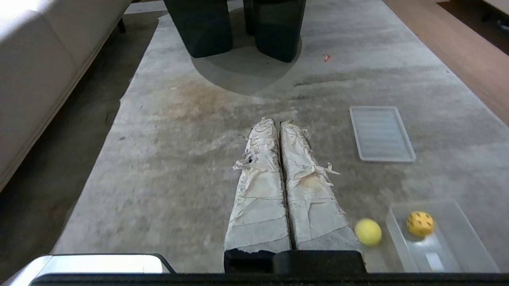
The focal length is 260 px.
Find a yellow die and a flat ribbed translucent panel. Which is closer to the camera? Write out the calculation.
Yellow die: pixel (419, 223), depth ≈ 66.6 cm
Flat ribbed translucent panel: pixel (381, 133), depth ≈ 94.3 cm
Compare the depths: 66.6 < 94.3
Answer: yellow die
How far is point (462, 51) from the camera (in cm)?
125.5
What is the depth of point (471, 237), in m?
0.62
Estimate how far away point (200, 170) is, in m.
0.90
